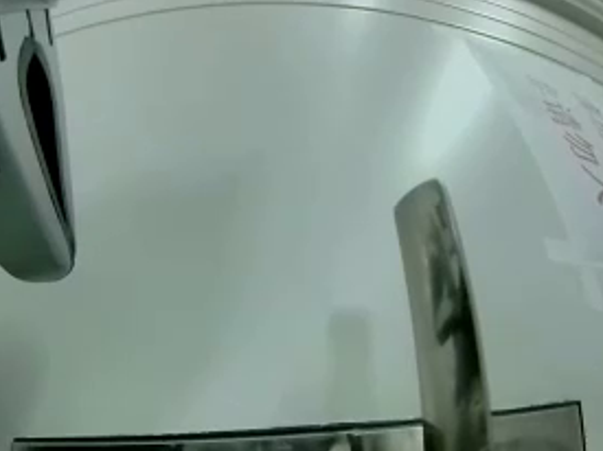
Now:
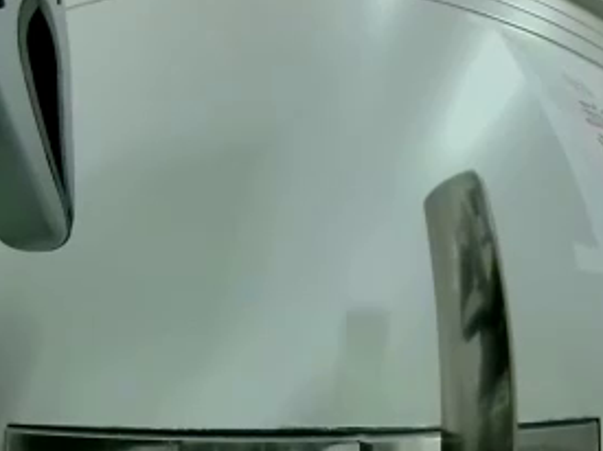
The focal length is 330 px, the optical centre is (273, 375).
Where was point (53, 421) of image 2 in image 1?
[59, 433]
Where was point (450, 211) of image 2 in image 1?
[419, 222]
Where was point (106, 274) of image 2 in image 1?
[103, 294]
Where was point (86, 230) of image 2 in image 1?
[86, 256]
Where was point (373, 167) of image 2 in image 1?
[348, 180]
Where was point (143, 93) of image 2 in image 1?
[129, 120]
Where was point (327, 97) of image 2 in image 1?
[302, 116]
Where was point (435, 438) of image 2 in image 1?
[418, 429]
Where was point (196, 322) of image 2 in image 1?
[190, 334]
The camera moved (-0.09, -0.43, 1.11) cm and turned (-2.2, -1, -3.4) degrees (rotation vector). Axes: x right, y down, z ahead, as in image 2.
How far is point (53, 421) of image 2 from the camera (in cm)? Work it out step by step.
In image 1: (59, 433)
Lens distortion: too large to triangulate
Depth ≈ 14.4 cm
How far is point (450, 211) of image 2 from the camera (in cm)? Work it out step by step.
In image 1: (419, 222)
Lens distortion: too large to triangulate
Depth ≈ 9.8 cm
